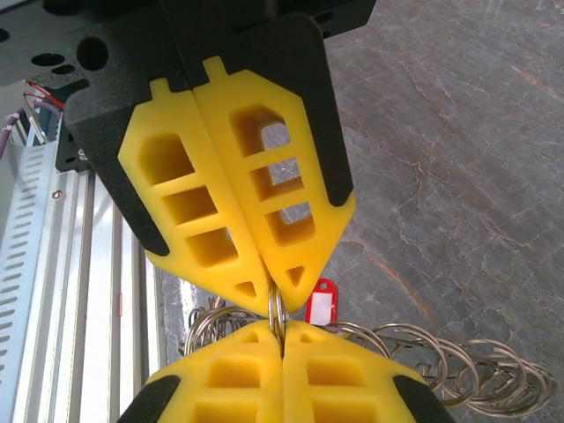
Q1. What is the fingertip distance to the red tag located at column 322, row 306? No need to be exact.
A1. 16 centimetres.

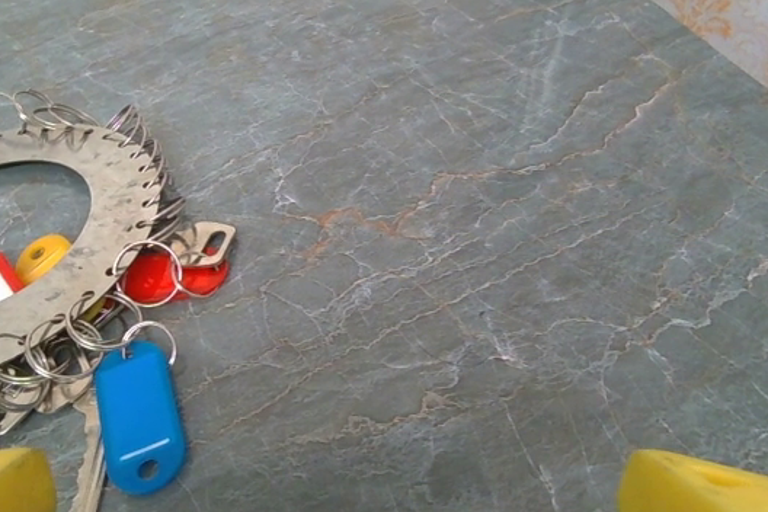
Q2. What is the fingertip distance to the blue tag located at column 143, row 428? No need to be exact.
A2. 9 centimetres.

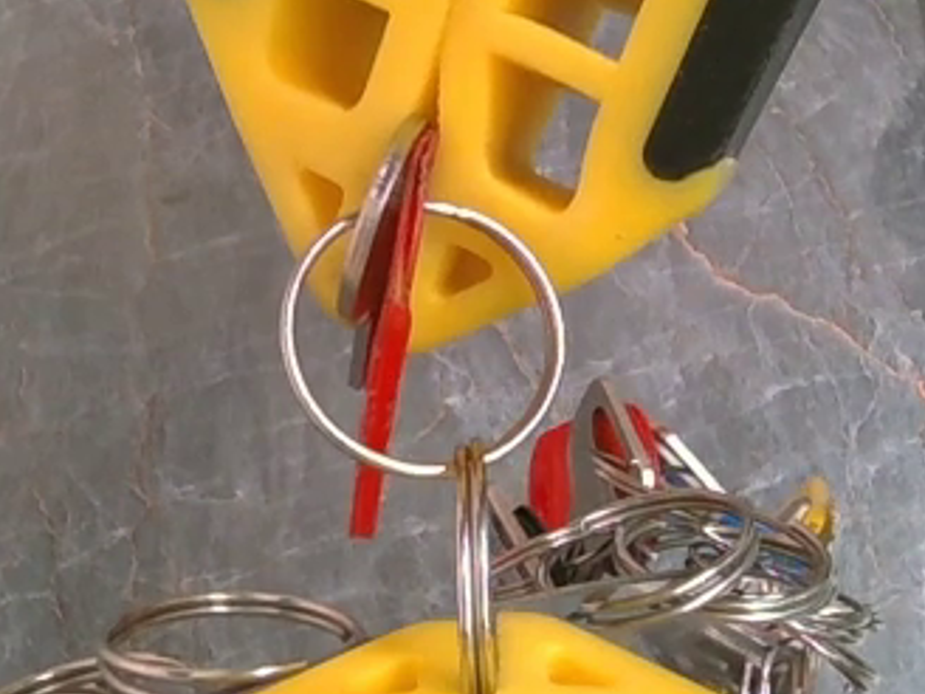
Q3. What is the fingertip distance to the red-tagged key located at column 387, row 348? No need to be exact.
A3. 3 centimetres.

